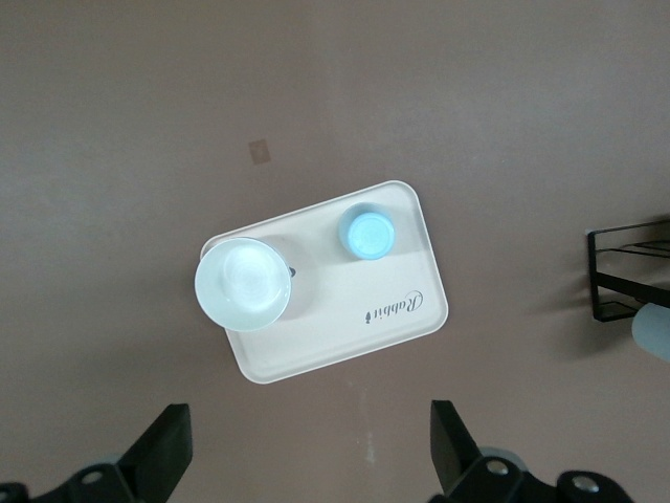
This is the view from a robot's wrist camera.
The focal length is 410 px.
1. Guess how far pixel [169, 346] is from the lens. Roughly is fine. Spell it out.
five hundred seventy-six millimetres
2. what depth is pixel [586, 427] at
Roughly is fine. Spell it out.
six hundred nine millimetres
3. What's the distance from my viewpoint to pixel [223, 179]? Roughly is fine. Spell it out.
five hundred forty-three millimetres
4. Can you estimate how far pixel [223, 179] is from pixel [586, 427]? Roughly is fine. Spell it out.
six hundred forty-five millimetres
